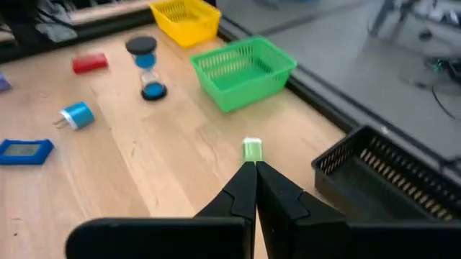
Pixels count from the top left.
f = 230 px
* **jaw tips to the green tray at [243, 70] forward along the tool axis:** 377 millimeters.
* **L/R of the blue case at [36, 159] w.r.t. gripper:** Left.
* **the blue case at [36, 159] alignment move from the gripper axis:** Left 274 millimeters; down 90 millimeters.
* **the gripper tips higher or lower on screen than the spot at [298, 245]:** Higher.
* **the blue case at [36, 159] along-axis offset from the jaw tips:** 183 millimeters.
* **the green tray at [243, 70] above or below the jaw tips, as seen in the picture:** Above.
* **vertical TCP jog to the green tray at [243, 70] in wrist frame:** Up 5 millimeters.
